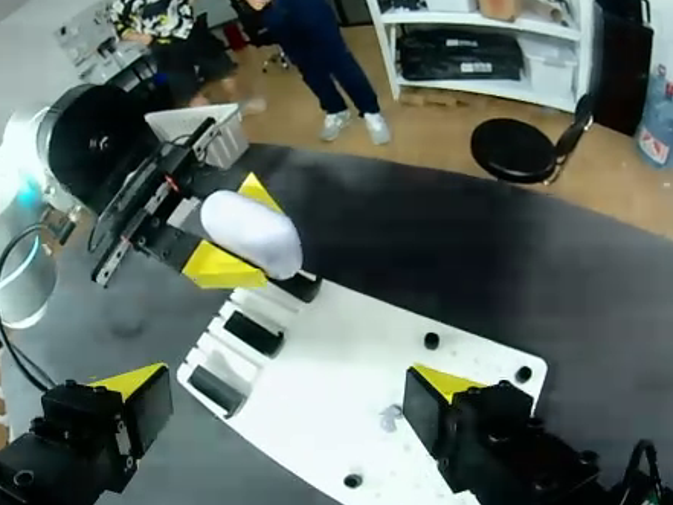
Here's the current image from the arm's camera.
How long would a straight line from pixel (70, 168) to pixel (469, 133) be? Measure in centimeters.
Roughly 174.6 centimetres
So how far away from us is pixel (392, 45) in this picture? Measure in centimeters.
Roughly 167.3 centimetres
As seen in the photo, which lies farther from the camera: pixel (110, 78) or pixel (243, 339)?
Pixel (110, 78)
